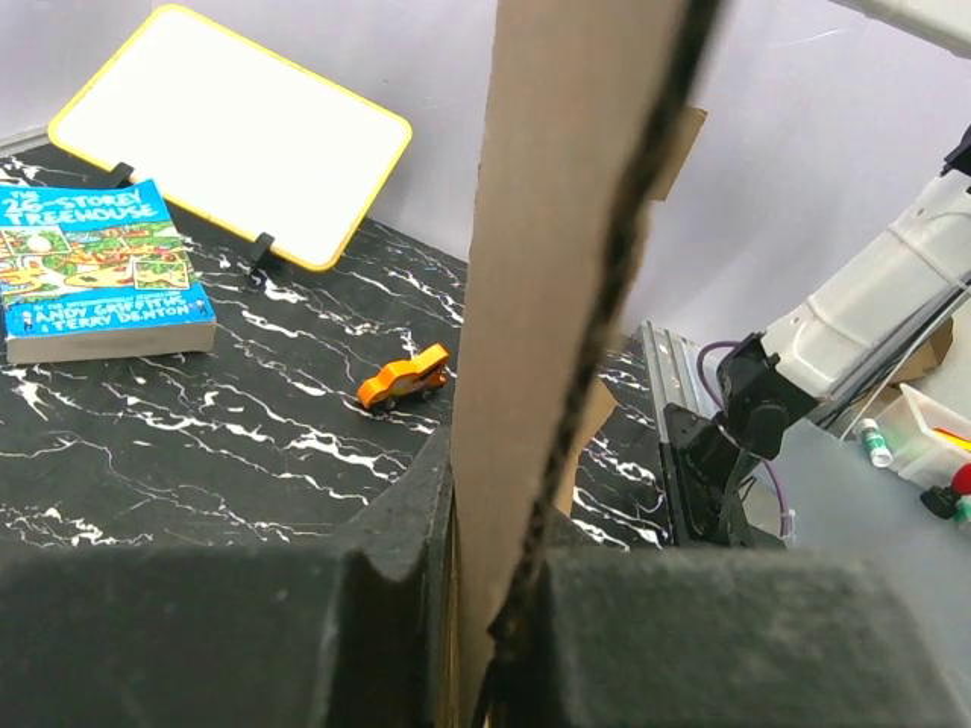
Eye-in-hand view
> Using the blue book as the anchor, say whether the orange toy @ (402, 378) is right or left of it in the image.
right
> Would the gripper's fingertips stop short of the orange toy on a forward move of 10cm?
yep
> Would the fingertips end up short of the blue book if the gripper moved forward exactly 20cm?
yep
